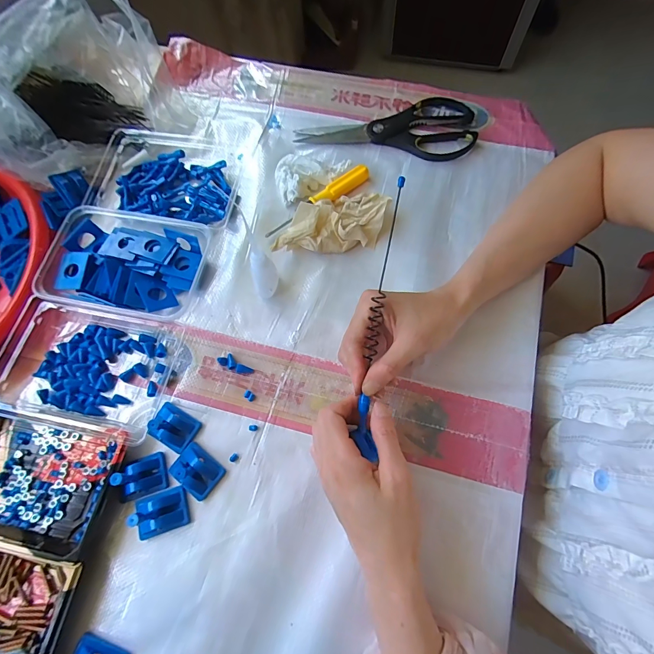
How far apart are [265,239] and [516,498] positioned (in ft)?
1.187

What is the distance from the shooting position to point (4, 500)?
1.090 feet

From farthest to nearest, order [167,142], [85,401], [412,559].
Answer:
[167,142], [85,401], [412,559]

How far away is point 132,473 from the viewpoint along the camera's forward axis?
0.321 m

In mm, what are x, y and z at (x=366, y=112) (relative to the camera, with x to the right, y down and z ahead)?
(54, -287, 477)

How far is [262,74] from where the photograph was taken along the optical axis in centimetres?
50.1

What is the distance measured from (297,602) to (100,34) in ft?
2.141

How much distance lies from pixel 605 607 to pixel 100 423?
1.466ft

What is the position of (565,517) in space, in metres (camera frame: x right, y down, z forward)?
(0.220, 0.176, 0.320)

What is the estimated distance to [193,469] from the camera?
32.0cm

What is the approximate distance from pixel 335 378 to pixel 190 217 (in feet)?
0.828

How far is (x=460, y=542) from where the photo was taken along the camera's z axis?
300 mm

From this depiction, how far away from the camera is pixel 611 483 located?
269mm

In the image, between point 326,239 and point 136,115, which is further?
point 136,115

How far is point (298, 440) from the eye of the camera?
0.338 m

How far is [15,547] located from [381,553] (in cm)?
31.2

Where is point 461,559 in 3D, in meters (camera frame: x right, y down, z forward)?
(0.114, 0.197, 0.294)

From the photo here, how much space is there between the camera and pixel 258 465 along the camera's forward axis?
13.10 inches

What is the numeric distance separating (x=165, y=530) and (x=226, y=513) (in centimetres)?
5.4

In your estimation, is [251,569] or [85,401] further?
[85,401]

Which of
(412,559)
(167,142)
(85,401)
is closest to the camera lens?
(412,559)

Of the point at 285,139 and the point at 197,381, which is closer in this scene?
the point at 197,381

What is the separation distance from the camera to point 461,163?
43.9cm
